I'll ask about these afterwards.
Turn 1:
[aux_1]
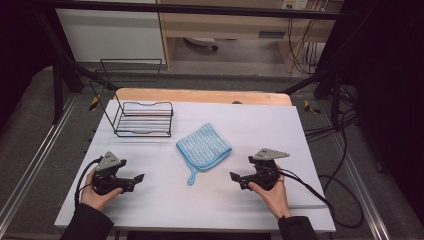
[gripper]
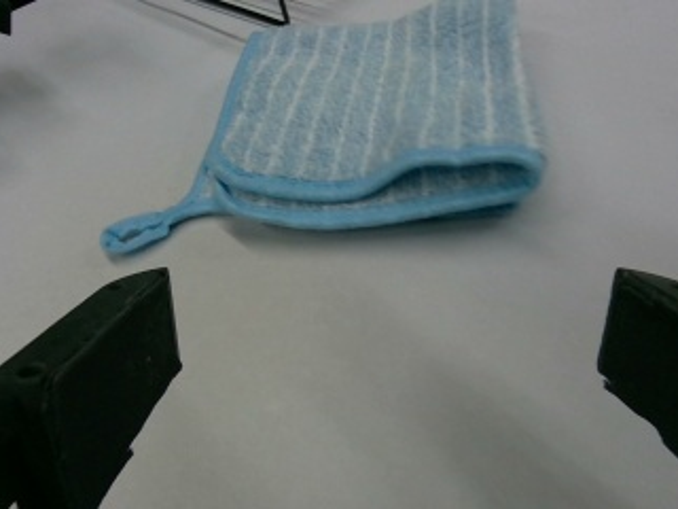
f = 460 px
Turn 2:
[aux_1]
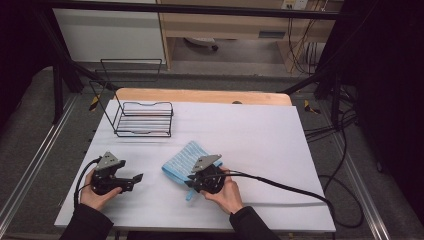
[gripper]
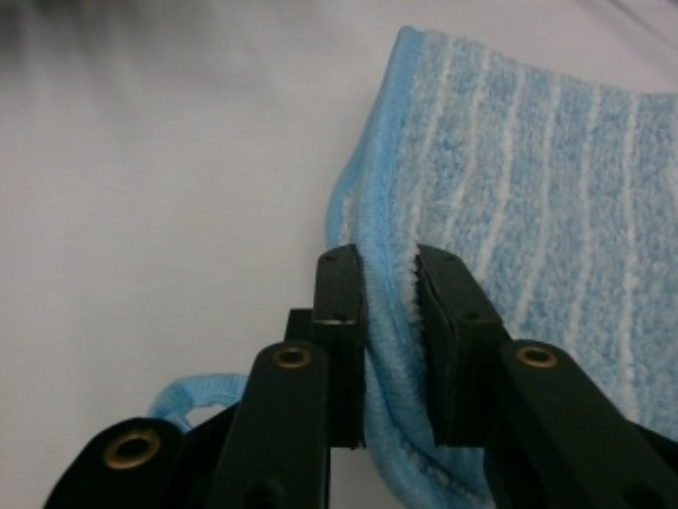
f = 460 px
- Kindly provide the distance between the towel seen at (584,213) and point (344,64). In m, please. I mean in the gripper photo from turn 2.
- about 0.129 m
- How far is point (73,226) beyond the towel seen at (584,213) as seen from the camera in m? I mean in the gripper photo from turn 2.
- about 0.051 m
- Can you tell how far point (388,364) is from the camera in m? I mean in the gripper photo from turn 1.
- about 0.161 m
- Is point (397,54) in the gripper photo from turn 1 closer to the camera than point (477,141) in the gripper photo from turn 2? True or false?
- false
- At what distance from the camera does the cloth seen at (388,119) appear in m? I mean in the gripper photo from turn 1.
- about 0.208 m
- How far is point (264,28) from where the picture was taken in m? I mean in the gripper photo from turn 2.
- about 0.224 m
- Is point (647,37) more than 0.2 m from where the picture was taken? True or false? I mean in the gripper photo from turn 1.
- true
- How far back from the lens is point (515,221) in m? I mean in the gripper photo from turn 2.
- about 0.116 m
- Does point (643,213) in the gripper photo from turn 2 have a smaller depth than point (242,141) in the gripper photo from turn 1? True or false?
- true
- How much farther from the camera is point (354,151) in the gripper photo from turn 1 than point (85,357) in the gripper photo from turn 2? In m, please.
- 0.052 m
